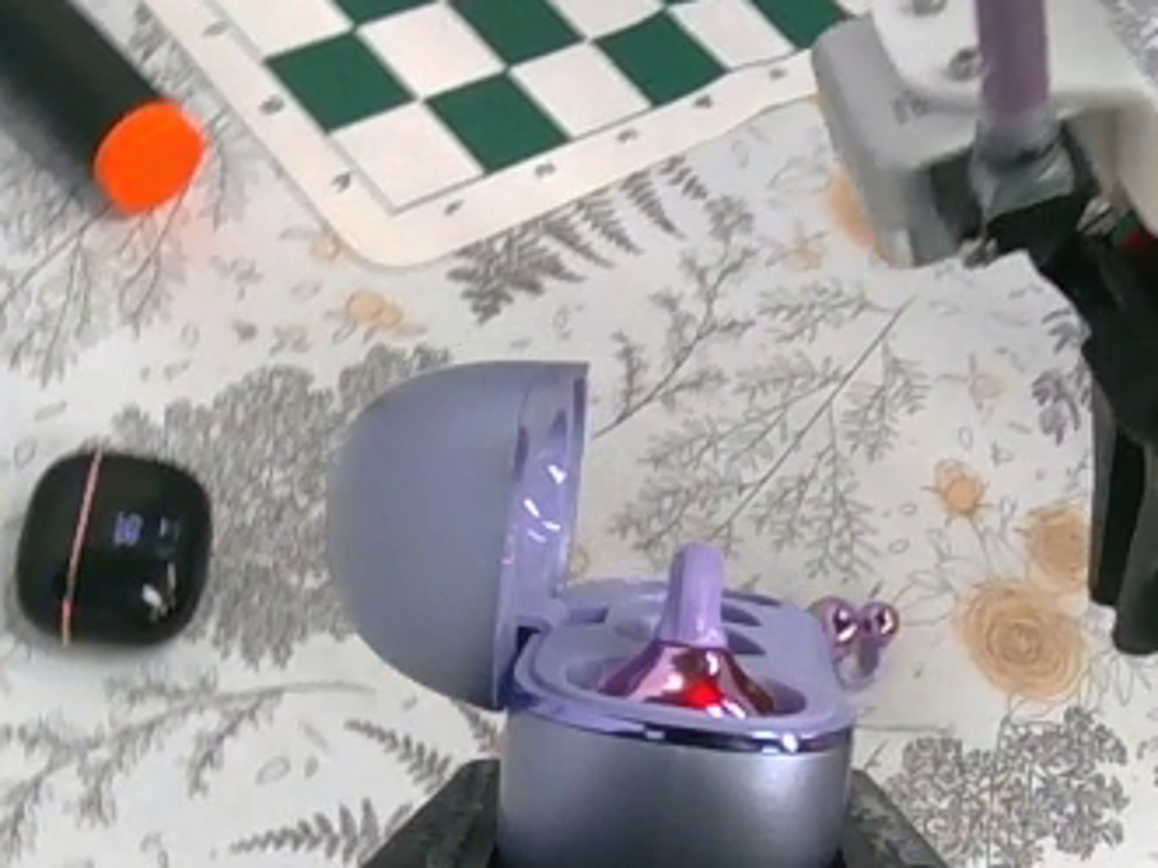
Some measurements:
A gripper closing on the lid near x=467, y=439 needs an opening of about 18 mm.
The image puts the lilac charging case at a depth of 108 mm.
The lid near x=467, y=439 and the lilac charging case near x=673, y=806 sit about 31 mm from each other.
